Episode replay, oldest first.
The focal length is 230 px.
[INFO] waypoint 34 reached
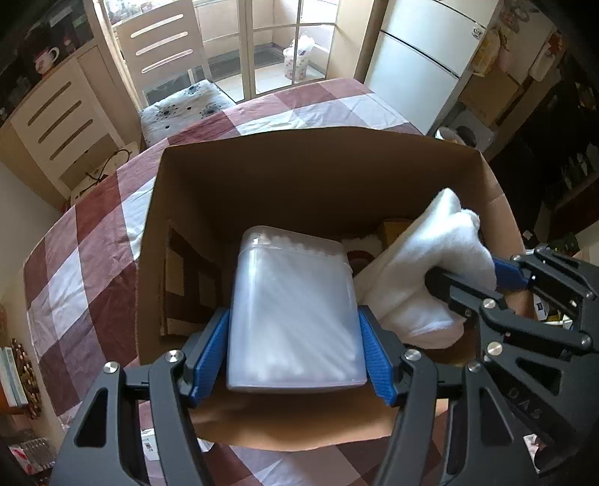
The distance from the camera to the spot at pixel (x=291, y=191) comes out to 6.5 inches.
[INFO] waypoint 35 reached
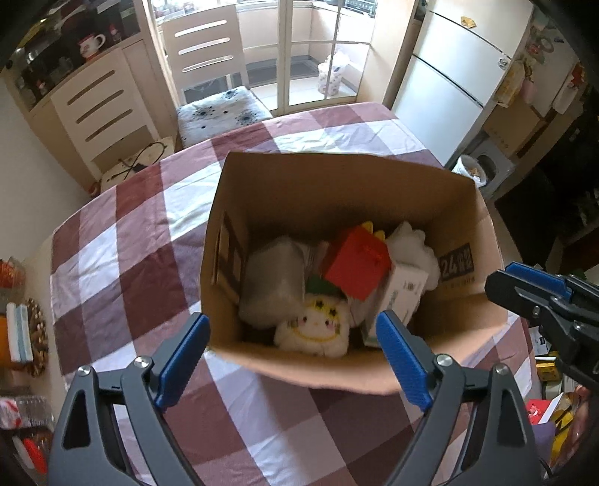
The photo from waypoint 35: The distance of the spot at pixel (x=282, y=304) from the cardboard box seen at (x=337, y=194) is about 4.4 inches.
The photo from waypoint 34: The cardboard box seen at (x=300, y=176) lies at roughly 5.9 inches from the camera.
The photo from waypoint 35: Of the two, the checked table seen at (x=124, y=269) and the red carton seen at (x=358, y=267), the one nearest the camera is the red carton.
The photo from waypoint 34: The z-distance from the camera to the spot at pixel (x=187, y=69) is 29.6 inches.
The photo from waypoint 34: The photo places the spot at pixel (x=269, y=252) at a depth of 4.3 inches.
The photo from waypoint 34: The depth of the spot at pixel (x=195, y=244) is 5.8 inches.
